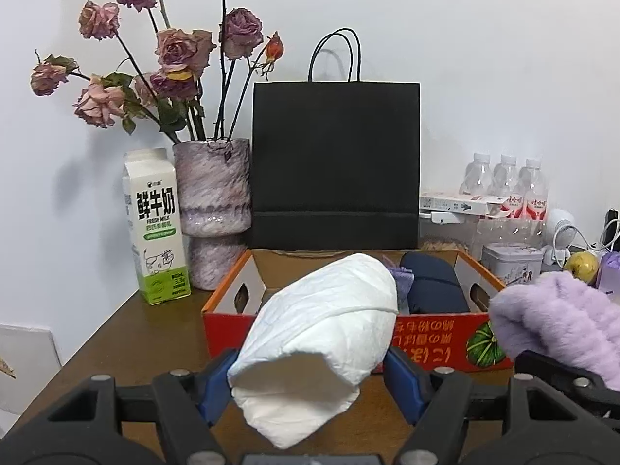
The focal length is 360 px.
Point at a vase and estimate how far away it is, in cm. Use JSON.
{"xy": [213, 182], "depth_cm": 51.3}
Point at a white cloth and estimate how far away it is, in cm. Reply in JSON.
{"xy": [324, 331], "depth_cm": 12.7}
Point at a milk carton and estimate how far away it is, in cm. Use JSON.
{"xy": [149, 173], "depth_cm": 47.8}
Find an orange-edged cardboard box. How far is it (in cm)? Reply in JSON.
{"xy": [459, 340], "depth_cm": 33.1}
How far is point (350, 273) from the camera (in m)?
0.17
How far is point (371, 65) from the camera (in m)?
0.58
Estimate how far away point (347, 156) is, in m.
0.52
